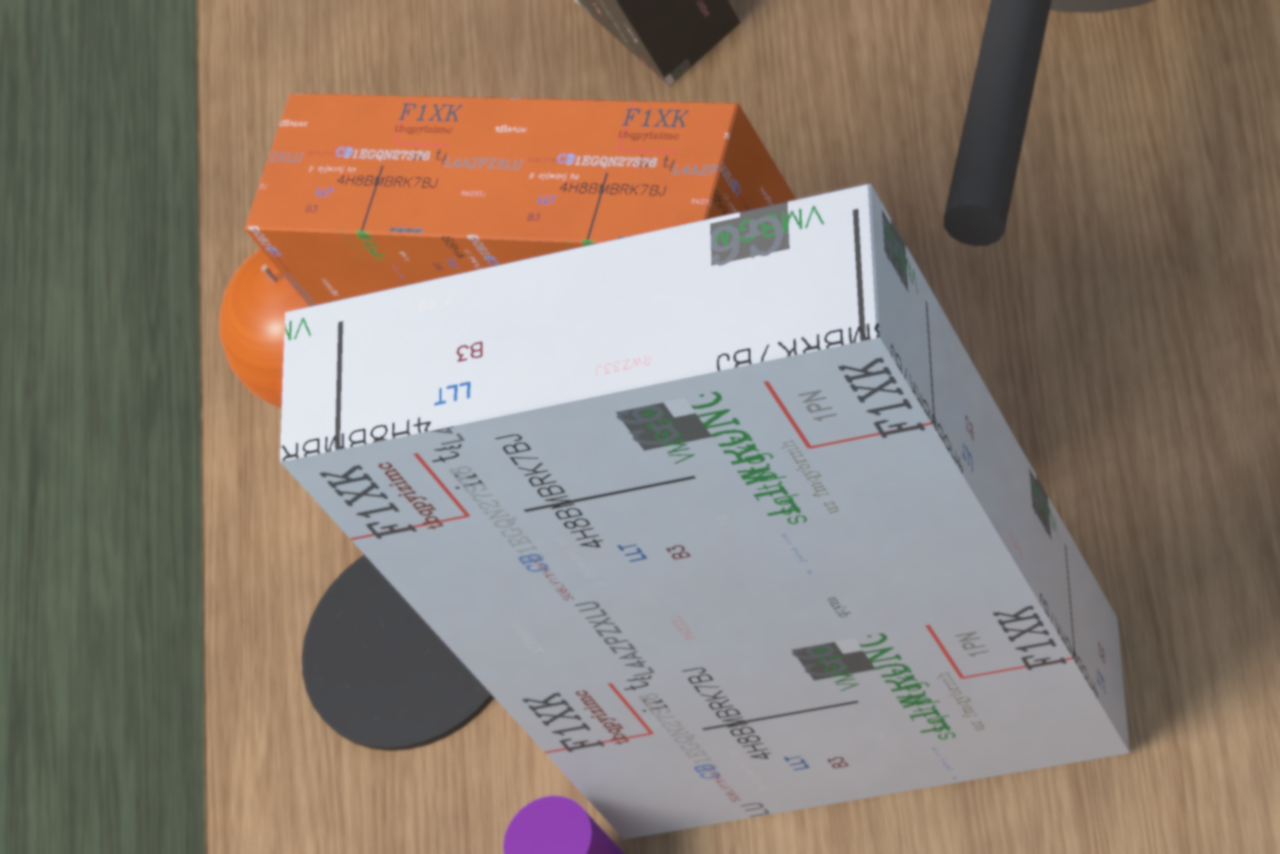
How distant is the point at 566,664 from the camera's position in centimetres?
127.2

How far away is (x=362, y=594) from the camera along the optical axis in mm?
1483

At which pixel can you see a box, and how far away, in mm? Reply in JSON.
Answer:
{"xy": [713, 515], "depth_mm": 1186}

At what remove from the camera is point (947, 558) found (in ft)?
3.98

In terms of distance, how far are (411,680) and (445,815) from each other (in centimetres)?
5.9

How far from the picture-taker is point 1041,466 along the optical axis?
1.41 metres

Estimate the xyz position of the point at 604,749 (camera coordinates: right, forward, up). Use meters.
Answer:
(-0.012, 1.328, -0.113)

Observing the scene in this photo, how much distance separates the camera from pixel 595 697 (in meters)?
1.29

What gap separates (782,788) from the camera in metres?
1.36

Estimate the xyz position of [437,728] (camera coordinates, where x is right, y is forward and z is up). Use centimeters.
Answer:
(-7.7, 144.1, -11.4)

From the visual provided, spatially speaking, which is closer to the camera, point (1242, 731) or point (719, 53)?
point (1242, 731)

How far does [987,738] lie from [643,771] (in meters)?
0.12

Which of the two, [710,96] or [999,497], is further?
[710,96]

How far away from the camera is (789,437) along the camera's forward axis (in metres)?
1.15

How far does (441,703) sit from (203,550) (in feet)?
0.46

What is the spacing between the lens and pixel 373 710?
1455 millimetres

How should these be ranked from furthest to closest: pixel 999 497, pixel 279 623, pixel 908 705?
pixel 279 623 → pixel 908 705 → pixel 999 497

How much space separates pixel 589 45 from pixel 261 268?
18.7 cm
